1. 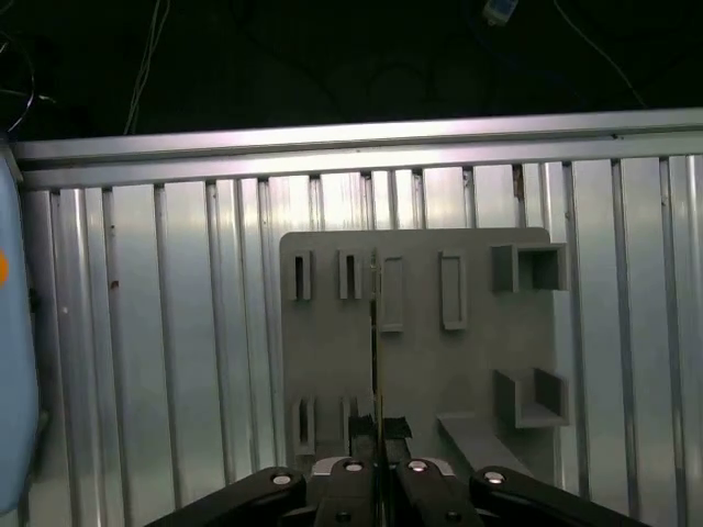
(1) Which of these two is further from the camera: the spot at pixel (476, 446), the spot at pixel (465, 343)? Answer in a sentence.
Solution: In terms of distance to the camera, between the spot at pixel (476, 446) and the spot at pixel (465, 343) the larger belongs to the spot at pixel (465, 343).
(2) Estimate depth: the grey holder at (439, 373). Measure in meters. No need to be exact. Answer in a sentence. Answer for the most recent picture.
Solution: The range from the camera to the grey holder at (439, 373) is 0.33 m.
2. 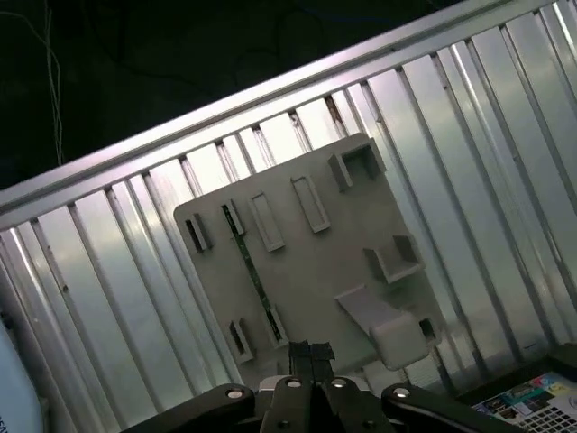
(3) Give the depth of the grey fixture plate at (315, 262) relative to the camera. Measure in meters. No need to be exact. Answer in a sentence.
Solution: The camera sees the grey fixture plate at (315, 262) at a depth of 0.35 m.
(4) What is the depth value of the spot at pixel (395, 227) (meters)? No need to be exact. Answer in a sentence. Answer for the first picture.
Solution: The spot at pixel (395, 227) sits 0.34 m from the camera.
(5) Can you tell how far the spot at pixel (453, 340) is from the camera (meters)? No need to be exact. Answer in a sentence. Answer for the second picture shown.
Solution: Looking through the camera, the spot at pixel (453, 340) is about 0.36 m away.
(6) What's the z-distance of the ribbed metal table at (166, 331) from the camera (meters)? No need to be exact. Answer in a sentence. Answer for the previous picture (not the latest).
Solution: As far as I can tell, the ribbed metal table at (166, 331) is 0.34 m from the camera.
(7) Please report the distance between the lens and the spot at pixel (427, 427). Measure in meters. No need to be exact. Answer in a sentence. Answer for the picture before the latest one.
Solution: The distance from the camera to the spot at pixel (427, 427) comes out to 0.33 m.
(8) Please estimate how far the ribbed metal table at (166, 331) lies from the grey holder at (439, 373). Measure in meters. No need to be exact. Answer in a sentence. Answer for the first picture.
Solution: The ribbed metal table at (166, 331) and the grey holder at (439, 373) are 0.21 m apart.
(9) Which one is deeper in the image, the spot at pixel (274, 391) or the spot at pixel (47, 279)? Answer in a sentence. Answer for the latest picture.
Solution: Between the spot at pixel (274, 391) and the spot at pixel (47, 279), the one that lies farther from the camera is the spot at pixel (47, 279).
